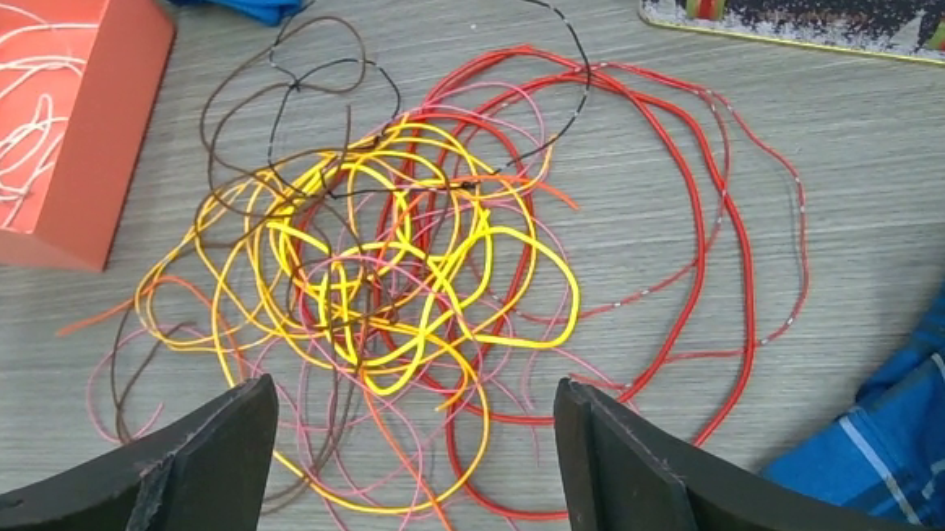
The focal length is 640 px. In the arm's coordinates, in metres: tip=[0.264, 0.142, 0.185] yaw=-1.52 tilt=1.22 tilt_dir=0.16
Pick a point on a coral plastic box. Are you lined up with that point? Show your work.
Coral plastic box: at (62, 226)
Where the gripper would land, going straight down: (527, 474)
Offset right in the image ≈ -0.259 m
Offset up in the image ≈ 0.143 m
Image right, in the arm's axes = (cos(yaw), sin(yaw)) = (cos(-1.52), sin(-1.52)) = (0.051, -0.999)
Image up, in the arm's axes = (-sin(yaw), cos(yaw)) = (0.999, 0.051)
Move = offset right · image right + offset up · image up = -0.259 · (0.051, -0.999) + 0.143 · (0.999, 0.051) = (0.130, 0.266) m
Goal = tip + move = (0.264, 0.142) + (0.130, 0.266) = (0.394, 0.408) m
Distance to move = √(0.130² + 0.266²) = 0.296 m
Lined up (within 0.02 m)? 0.296 ≥ 0.02, so no
